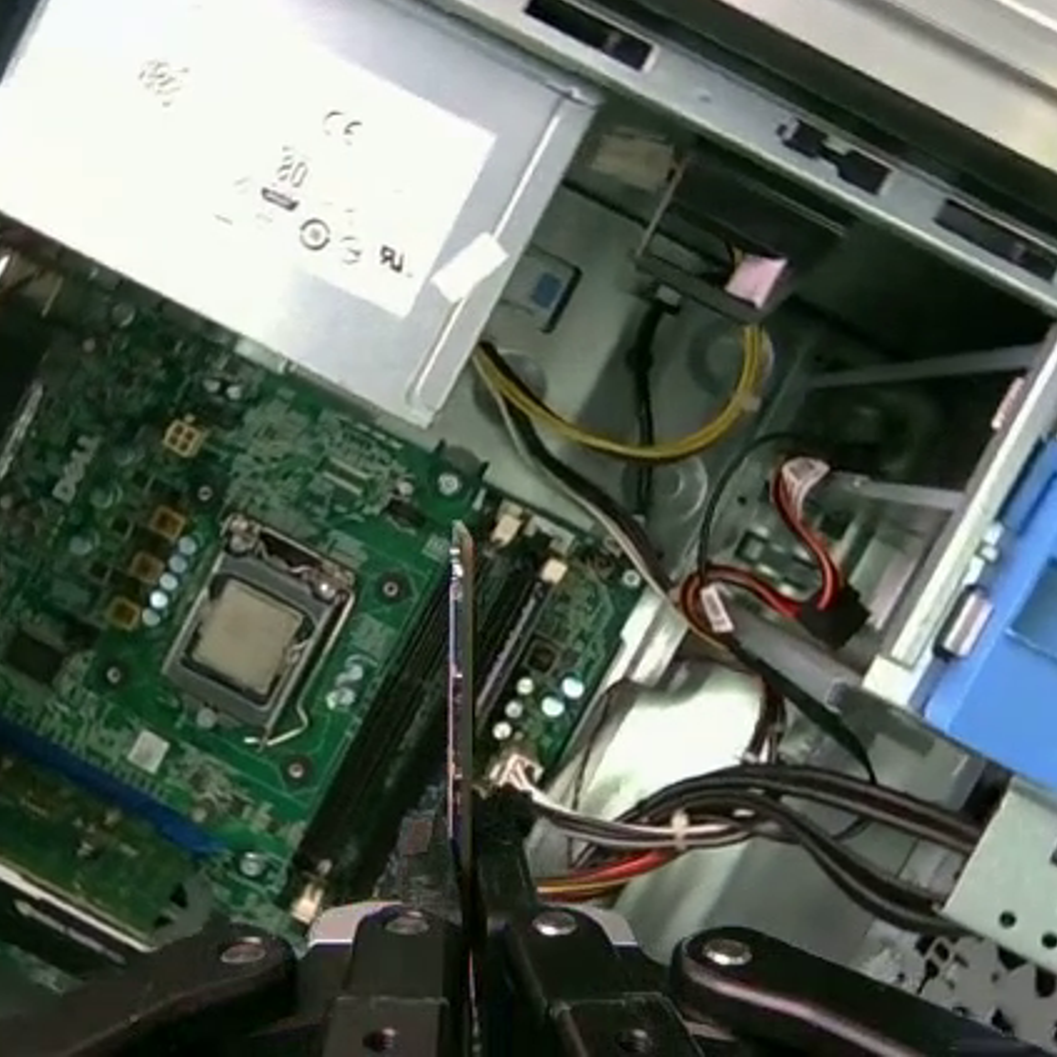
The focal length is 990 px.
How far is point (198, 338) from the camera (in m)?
0.356
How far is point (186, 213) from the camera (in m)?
0.211
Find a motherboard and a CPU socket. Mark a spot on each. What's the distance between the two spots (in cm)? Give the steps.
Motherboard: pixel (156, 713), depth: about 36.1 cm
CPU socket: pixel (266, 618), depth: about 35.2 cm
Gap in the image plane: about 5.5 cm
Depth gap = 36.1 - 35.2 = 0.9 cm
Total distance = sqrt(gap in the image plane^2 + depth gap^2) = sqrt(5.5^2 + 0.9^2) = 5.6 cm
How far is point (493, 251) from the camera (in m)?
0.208
